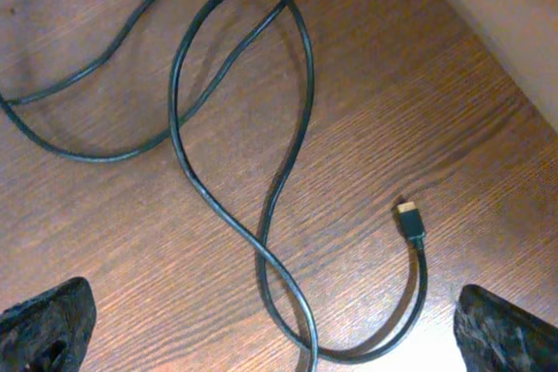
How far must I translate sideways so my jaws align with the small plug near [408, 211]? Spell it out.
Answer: Right: ten centimetres.
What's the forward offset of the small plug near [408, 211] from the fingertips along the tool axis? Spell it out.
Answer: Seventeen centimetres.
